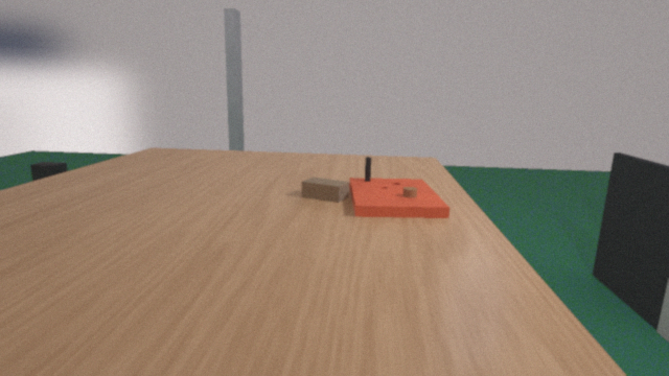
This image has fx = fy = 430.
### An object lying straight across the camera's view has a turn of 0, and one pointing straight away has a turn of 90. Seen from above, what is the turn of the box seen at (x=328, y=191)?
26 deg

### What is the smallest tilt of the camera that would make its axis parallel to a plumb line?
76 deg

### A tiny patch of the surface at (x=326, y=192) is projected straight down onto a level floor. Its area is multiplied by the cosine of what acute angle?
90 deg

